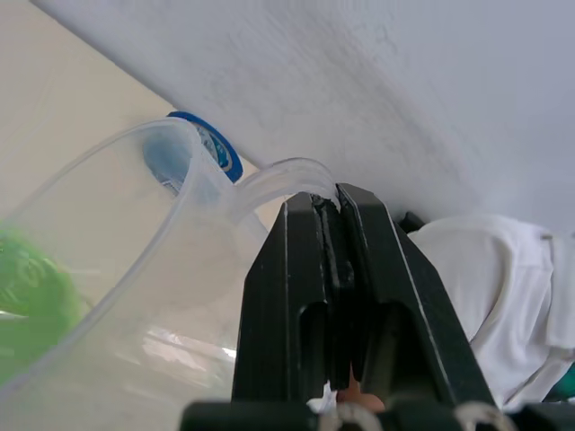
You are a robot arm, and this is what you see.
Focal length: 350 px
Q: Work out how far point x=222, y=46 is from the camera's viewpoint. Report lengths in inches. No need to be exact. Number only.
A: 19
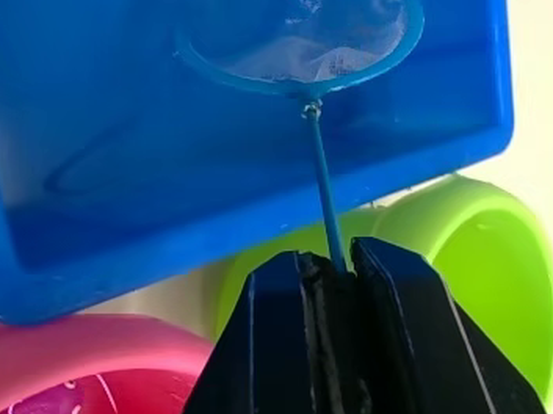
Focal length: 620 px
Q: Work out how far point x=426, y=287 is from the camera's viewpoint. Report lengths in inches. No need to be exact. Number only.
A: 3
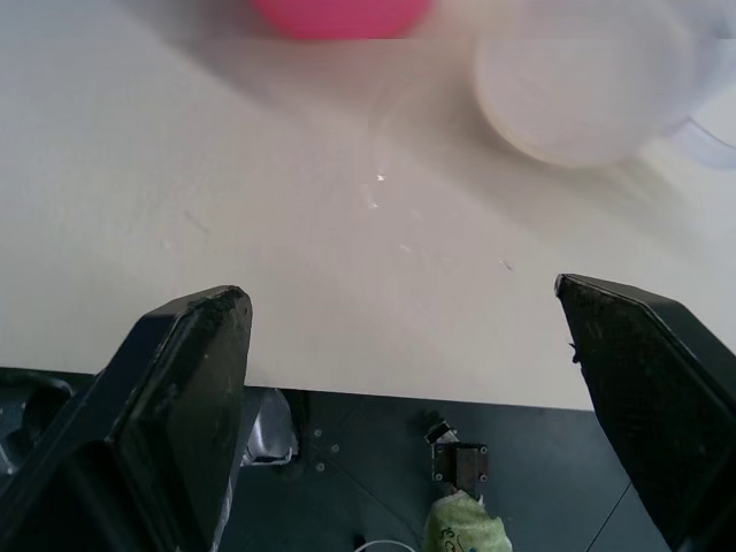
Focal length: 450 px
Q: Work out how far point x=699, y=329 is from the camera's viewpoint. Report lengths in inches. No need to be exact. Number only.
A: 3
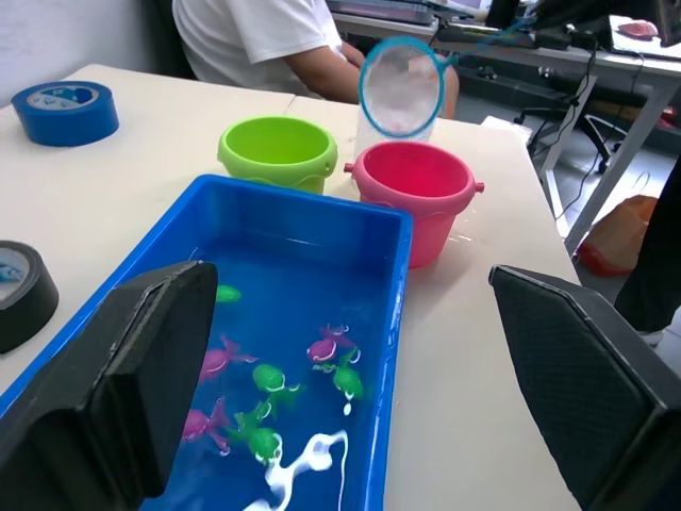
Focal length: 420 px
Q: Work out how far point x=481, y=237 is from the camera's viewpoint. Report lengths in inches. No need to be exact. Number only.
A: 19
